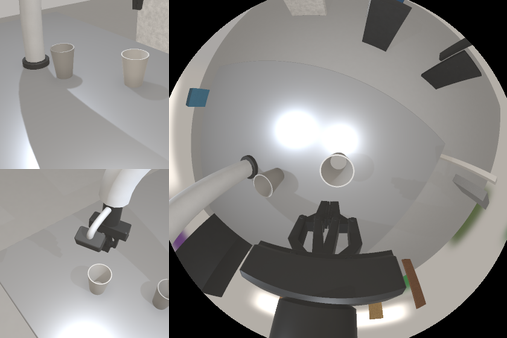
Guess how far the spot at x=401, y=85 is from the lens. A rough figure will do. 96 centimeters
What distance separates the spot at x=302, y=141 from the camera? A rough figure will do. 31 centimeters
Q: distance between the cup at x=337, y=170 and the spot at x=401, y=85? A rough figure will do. 142 centimeters
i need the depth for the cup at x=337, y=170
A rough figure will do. 32 centimeters
